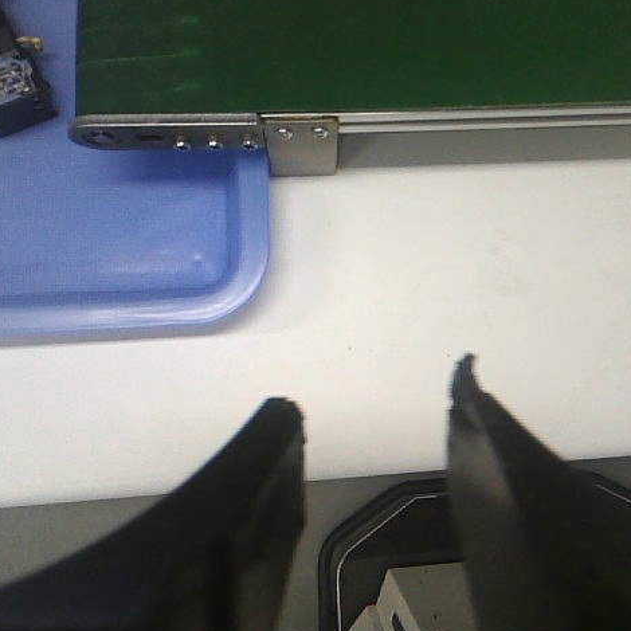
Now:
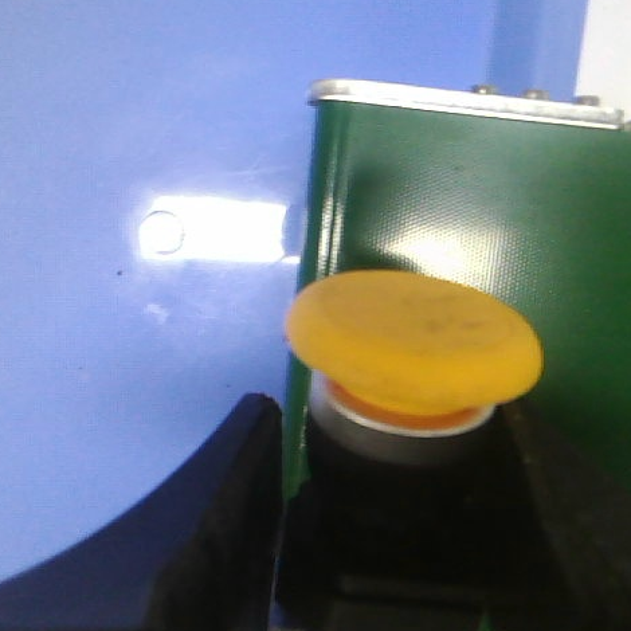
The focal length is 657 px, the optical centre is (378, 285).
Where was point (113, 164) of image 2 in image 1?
out of view
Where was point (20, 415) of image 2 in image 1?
out of view
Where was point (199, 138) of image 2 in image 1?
out of view
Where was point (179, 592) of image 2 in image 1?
on the gripper
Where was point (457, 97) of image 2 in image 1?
out of view
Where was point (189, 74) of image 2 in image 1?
out of view
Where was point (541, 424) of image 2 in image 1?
on the gripper
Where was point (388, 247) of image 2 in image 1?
out of view
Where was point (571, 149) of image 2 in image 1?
out of view
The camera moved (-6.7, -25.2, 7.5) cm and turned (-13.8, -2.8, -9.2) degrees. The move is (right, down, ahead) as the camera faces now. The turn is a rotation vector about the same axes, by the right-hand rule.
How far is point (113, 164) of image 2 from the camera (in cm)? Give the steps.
In image 1: out of view, so can't triangulate
Estimated depth ≈ 23.1 cm
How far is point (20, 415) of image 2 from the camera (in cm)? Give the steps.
In image 1: out of view, so can't triangulate
Estimated depth ≈ 23.6 cm
